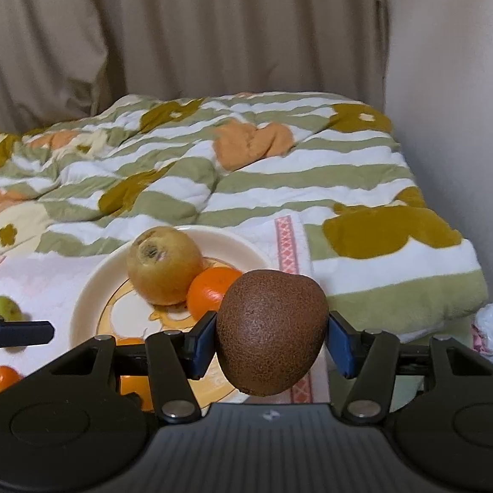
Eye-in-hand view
Query: Suppose the small green fruit located at <3, 307> doesn't move. Would the brown kiwi have to travel farther from the camera or closer to the camera to reach it?
Result: Farther.
Query: Is a finger opening of 79 millimetres too small for the brown kiwi? (yes/no)
Result: No.
Query: From the camera's view, compared with the small green fruit located at <3, 307>, is the brown kiwi right or left?
Result: Right.
